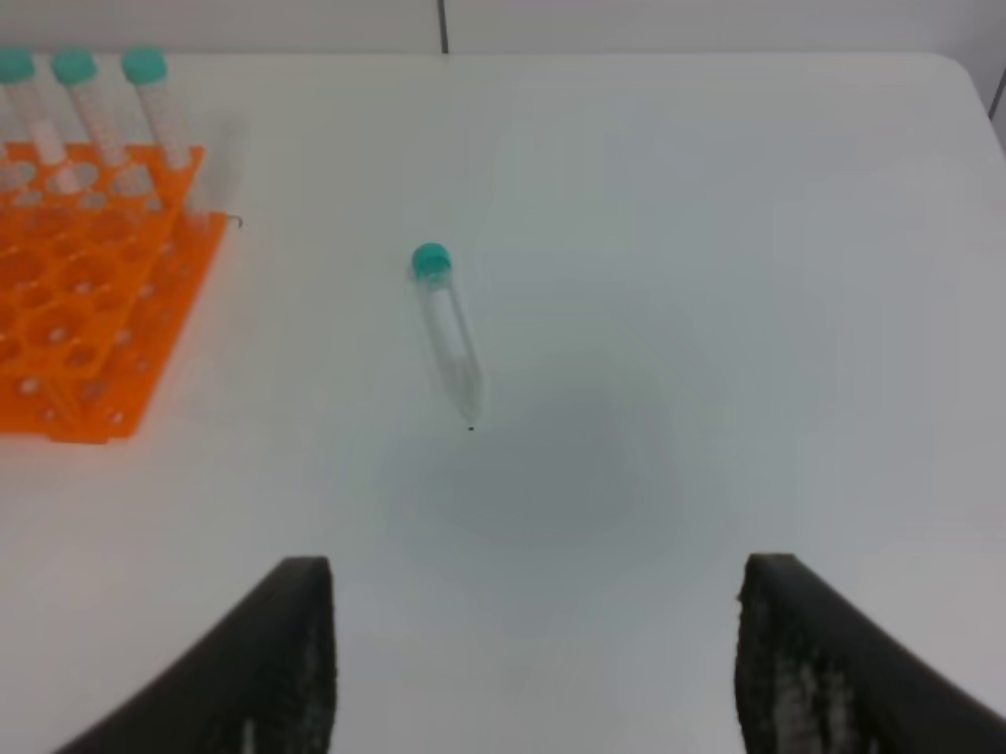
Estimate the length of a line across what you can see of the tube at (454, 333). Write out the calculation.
Actual size ≈ 2.2 cm
Edges: (430, 340), (469, 330)
Size in pixels = √((469 − 430)² + (340 − 330)²) = 40 px
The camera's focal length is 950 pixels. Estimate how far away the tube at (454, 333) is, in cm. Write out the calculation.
Distance = focal length × actual size ÷ size in pixels = 950 × 2.2 ÷ 40 = 52.2 cm
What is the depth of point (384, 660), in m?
0.39
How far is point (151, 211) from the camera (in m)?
0.51
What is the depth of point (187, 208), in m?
0.53
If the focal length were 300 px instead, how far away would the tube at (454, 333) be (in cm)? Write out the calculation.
Distance = focal length × actual size ÷ size in pixels = 300 × 2.2 ÷ 40 = 16.5 cm
